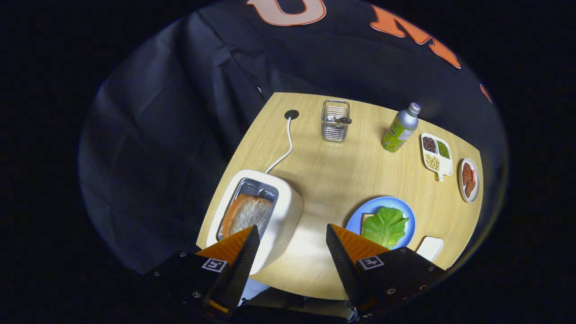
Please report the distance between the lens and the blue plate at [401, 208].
11.5 inches

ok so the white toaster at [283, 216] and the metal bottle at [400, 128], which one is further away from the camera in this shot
the metal bottle

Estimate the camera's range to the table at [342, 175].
15.3 inches

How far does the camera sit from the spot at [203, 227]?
15.9 inches

